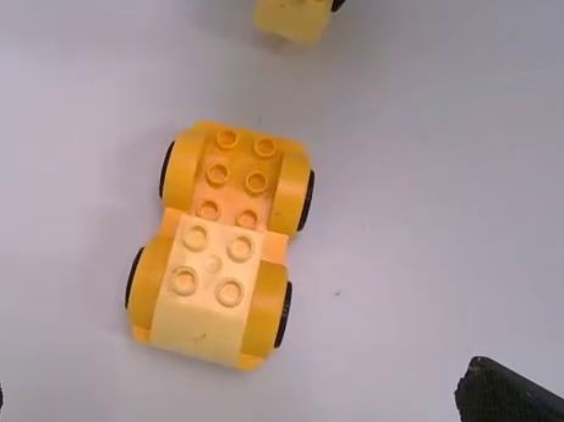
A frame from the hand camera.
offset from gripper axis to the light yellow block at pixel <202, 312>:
left: 0.3 in, down: 1.2 in
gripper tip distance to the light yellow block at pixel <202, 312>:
2.7 in
